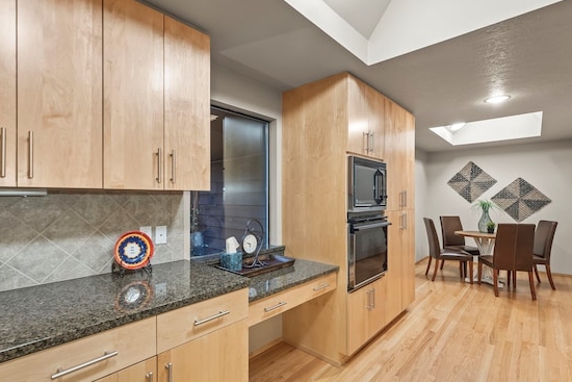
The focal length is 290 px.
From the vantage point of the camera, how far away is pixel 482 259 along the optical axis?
14.3 ft

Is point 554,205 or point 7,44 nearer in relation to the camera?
point 7,44

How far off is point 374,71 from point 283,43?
2.73 feet

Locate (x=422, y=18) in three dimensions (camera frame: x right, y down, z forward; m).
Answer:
(0.89, -1.13, 1.91)

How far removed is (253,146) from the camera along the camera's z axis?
273 centimetres

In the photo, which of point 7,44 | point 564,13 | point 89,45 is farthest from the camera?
point 564,13

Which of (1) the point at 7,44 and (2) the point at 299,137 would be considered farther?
(2) the point at 299,137

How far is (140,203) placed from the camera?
5.93 ft

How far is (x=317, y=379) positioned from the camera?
2.23 metres

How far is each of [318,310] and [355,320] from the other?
0.98ft

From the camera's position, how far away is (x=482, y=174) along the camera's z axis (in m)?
5.74

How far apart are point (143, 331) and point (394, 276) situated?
8.36ft

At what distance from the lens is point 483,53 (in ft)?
6.64

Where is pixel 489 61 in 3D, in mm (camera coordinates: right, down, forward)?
(1475, -941, 2157)

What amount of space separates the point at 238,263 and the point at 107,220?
2.82ft

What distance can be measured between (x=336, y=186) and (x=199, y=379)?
1.57 meters

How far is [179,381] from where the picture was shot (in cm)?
126

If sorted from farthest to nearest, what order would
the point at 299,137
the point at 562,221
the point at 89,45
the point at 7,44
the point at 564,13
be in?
the point at 562,221 → the point at 299,137 → the point at 564,13 → the point at 89,45 → the point at 7,44

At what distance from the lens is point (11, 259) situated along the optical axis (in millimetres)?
1341

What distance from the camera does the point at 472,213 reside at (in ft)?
19.2

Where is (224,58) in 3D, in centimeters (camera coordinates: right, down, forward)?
(-46, -98, 212)

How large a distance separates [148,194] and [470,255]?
15.2 ft

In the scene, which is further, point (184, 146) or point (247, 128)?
point (247, 128)
